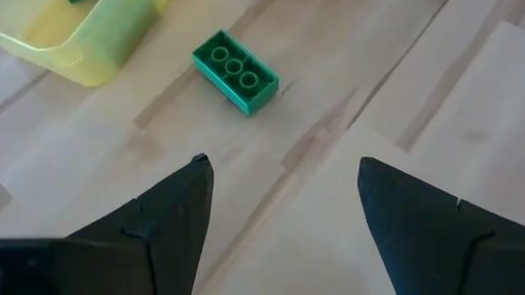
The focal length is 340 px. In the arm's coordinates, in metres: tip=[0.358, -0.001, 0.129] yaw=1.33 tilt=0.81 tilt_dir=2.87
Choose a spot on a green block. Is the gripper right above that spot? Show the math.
Green block: pixel (235, 71)
Going straight down, the gripper lands at: (268, 225)
Gap right in the image ≈ -0.024 m
Gap up in the image ≈ 0.109 m
Image right, in the arm's axes = (cos(yaw), sin(yaw)) = (cos(1.33), sin(1.33)) = (0.238, 0.971)
Image up, in the arm's axes = (-sin(yaw), cos(yaw)) = (-0.971, 0.238)
Move = gap right × image right + gap up × image up = -0.024 × (0.238, 0.971) + 0.109 × (-0.971, 0.238) = (-0.112, 0.003) m
Target = tip + move = (0.358, -0.001) + (-0.112, 0.003) = (0.246, 0.002) m
Distance to move = √((-0.112)² + 0.003²) = 0.112 m
Lined up (within 0.02 m)? 0.112 ≥ 0.02, so no
